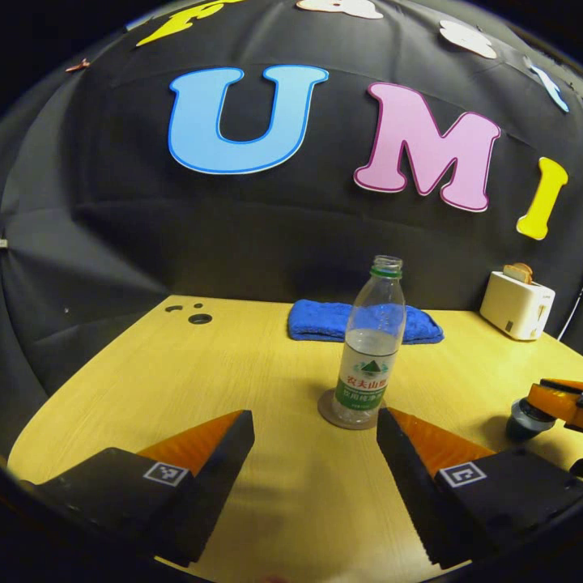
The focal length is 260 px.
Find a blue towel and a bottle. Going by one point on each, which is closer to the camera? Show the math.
Blue towel: at (319, 318), depth ≈ 53.4 cm
Bottle: at (376, 321), depth ≈ 24.1 cm
Comparison: 24.1 < 53.4
Closer: bottle
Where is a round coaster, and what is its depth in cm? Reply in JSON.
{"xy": [369, 423], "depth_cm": 29.0}
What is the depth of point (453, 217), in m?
0.552
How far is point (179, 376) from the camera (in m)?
0.330
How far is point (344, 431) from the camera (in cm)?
27.9
